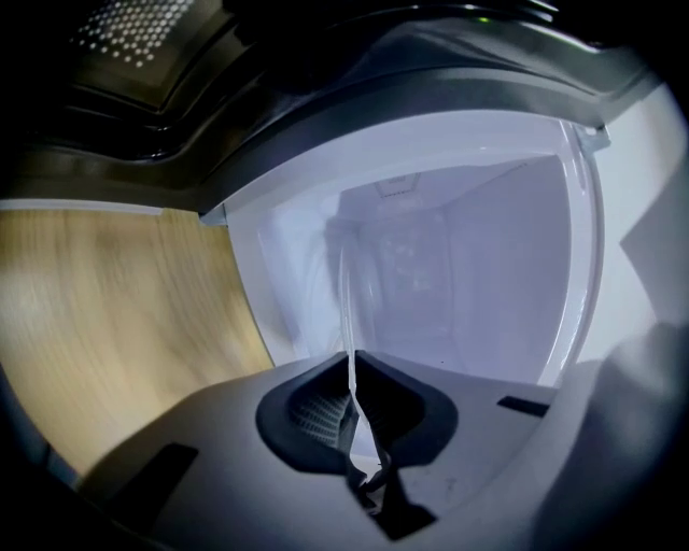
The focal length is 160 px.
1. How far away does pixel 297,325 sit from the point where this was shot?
11.2 centimeters
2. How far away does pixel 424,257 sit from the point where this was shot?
30.9 centimeters
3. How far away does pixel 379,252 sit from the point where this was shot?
33.2 centimeters
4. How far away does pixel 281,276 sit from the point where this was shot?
10.5 centimeters
